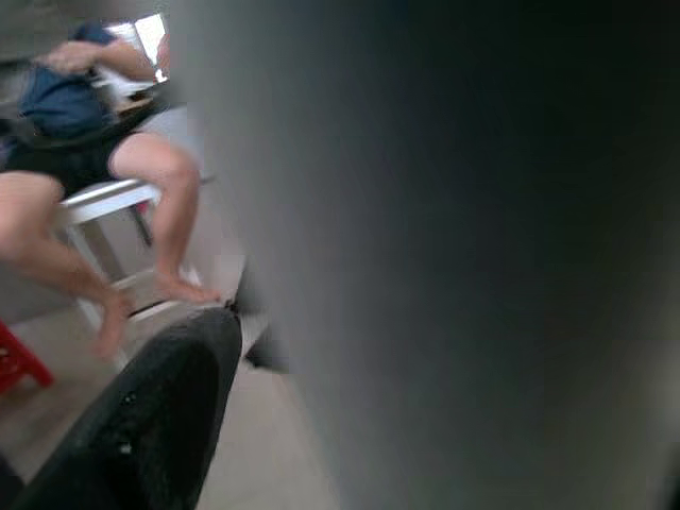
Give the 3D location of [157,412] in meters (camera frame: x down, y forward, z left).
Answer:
(0.025, 0.065, 0.027)

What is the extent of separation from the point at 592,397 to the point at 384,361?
0.103ft

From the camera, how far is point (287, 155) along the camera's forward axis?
0.077 metres

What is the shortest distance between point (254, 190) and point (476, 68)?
0.039 metres

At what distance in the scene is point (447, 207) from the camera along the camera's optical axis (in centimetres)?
5.4

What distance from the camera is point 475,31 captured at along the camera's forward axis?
6.5 centimetres

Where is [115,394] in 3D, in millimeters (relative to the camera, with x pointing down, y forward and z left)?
(22, 65, 34)

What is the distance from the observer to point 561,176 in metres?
0.051

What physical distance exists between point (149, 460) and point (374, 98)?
0.065 metres

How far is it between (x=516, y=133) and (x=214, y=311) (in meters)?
0.067

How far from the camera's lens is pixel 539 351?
0.062m

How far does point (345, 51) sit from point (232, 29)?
0.021m

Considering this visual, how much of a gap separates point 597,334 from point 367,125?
47 mm

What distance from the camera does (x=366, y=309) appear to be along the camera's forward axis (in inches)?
2.45

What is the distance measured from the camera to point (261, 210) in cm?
6.2

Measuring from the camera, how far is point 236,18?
74mm

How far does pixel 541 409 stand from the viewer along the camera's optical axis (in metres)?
0.066

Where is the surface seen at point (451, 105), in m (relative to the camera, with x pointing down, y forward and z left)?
(-0.023, 0.070, -0.018)
